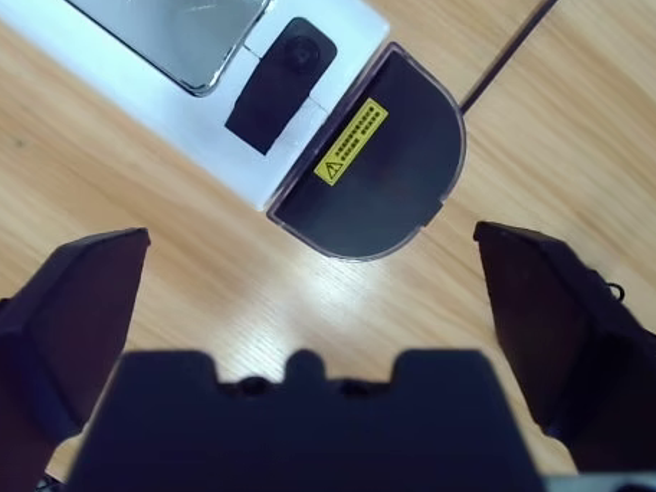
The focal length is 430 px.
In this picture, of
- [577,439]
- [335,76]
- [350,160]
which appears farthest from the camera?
[350,160]

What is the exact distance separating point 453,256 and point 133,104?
0.31m

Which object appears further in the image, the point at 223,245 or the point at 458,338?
the point at 458,338

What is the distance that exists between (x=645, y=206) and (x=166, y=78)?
42.7 cm

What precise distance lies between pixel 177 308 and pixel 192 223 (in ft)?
0.27

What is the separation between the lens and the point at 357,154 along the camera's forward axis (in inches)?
8.48

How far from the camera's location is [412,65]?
20.8 cm

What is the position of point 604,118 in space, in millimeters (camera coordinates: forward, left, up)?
(384, -241, 111)

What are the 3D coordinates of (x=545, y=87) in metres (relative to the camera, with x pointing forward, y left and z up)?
(0.376, -0.186, 0.136)

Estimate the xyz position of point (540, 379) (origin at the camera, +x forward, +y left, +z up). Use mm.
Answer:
(89, -44, -27)

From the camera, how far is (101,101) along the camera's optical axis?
0.36 metres

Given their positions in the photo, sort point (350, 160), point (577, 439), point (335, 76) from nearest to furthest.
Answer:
point (577, 439), point (335, 76), point (350, 160)

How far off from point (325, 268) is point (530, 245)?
1.007 ft

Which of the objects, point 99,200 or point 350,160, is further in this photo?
point 99,200

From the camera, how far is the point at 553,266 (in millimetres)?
88

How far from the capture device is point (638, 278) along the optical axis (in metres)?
0.41

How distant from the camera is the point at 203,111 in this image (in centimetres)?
16.2

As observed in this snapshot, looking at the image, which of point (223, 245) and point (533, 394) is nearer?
point (533, 394)

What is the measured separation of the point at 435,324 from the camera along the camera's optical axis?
0.41m

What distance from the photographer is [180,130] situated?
0.17 metres

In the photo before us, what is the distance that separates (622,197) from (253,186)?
0.37m

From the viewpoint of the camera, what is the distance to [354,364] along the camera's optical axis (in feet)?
1.37

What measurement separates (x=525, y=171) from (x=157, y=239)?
13.30 inches
